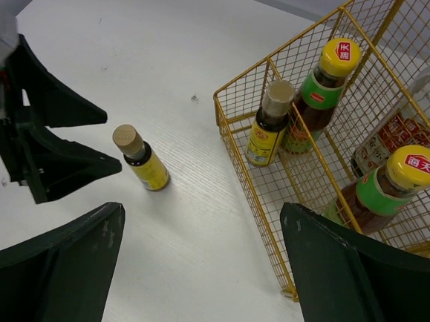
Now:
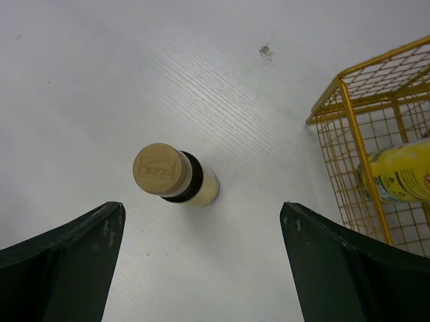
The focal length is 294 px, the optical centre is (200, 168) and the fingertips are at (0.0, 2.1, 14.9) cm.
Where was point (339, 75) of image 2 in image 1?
[214, 94]
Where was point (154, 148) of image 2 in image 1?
[123, 127]
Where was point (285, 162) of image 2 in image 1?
[211, 159]
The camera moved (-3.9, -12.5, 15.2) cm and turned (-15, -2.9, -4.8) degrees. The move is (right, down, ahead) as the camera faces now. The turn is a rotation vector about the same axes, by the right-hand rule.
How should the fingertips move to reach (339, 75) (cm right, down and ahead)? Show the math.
Same point in image 1: (214, 94)
Lens distortion: small
With the camera's turn undone = (214, 94) rotated by (15, 2.9, 4.8) degrees = (242, 6)
Shift in x = 242 - 339 = -97 px
Pixels from centre = 242 - 200 = 42 px
Depth = (focal length · move right - pixels from centre · move ahead) / shift = (294 · (-3.9) - 42 · 15.2) / (-97) = (-1146.6 - 638.4) / (-97) = -1785 / (-97) = 18.4 cm
Right of the camera = (x - centre x) · depth / focal length = (339 - 200) · 18.4 / 294 = 8.7 cm
Down from the camera = (y - centre y) · depth / focal length = (75 - 168) · 18.4 / 294 = -5.8 cm
From the fingertips = (right, down, depth) - fingertips = (8.7, -5.8, 18.4) - (0.0, 2.1, 14.9) = (8.7, -7.9, 3.5) cm
If I closed now, would that point be between the fingertips? no
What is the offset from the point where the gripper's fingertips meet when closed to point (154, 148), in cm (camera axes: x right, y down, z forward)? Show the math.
Same point in image 1: (123, 127)
Lens distortion: small
With the camera's turn undone = (123, 127) rotated by (15, 2.9, 4.8) degrees = (141, 38)
Shift in y = 38 - 148 = -110 px
Pixels from centre = 38 - 168 = -130 px
Depth = (focal length · move down - pixels from centre · move ahead) / shift = (294 · (-12.5) - (-130) · 15.2) / (-110) = (-3675 - (-1976)) / (-110) = -1699 / (-110) = 15.4 cm
Right of the camera = (x - centre x) · depth / focal length = (154 - 200) · 15.4 / 294 = -2.4 cm
Down from the camera = (y - centre y) · depth / focal length = (148 - 168) · 15.4 / 294 = -1.0 cm
From the fingertips = (right, down, depth) - fingertips = (-2.4, -1.0, 15.4) - (0.0, 2.1, 14.9) = (-2.4, -3.1, 0.5) cm
If I closed now, would that point be between the fingertips? no
